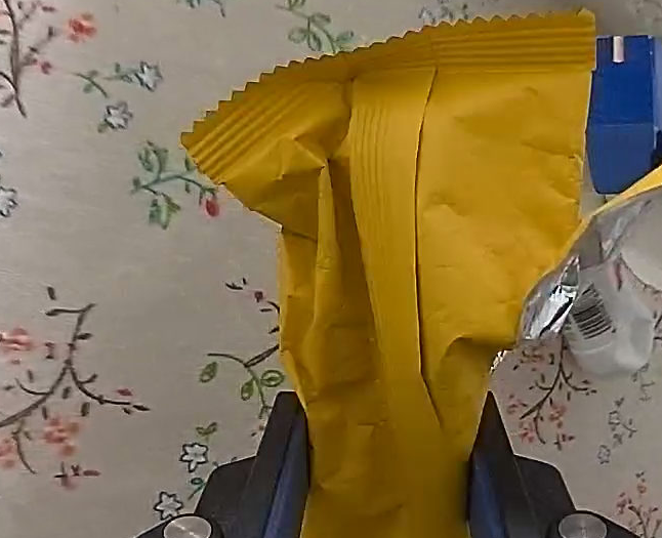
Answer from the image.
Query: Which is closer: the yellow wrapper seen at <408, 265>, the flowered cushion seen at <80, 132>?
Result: The yellow wrapper
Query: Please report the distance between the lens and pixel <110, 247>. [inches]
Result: About 7.5 in
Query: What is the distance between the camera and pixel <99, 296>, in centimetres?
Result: About 18.7 cm
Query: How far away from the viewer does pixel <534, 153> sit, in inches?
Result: About 3.7 in
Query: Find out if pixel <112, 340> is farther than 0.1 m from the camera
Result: Yes
